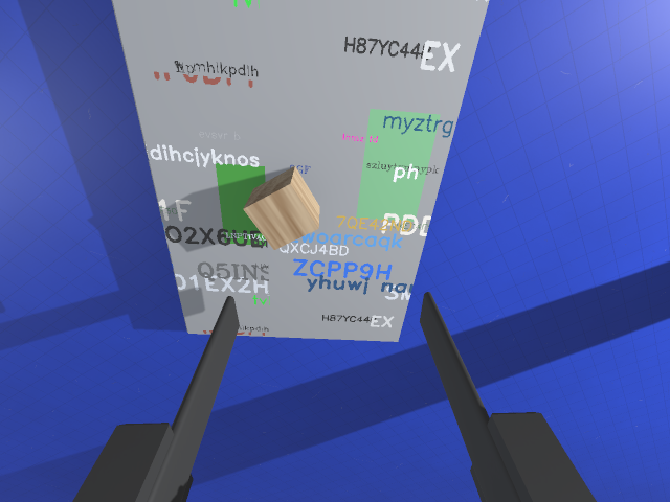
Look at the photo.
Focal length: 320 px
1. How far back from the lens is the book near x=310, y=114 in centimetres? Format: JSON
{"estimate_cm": 15.3}
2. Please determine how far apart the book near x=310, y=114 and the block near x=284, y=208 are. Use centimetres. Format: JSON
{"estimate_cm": 4.7}
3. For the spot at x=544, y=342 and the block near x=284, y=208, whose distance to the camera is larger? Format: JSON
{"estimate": "spot at x=544, y=342"}
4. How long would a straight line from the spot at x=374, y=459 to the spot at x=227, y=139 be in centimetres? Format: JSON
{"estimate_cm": 39.2}
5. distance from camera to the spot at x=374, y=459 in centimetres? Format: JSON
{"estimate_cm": 38.4}
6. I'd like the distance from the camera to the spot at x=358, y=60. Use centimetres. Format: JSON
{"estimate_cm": 14.1}
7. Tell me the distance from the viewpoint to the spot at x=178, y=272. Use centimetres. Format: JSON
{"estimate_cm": 20.0}
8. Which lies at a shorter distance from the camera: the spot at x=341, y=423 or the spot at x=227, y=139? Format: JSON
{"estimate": "spot at x=227, y=139"}
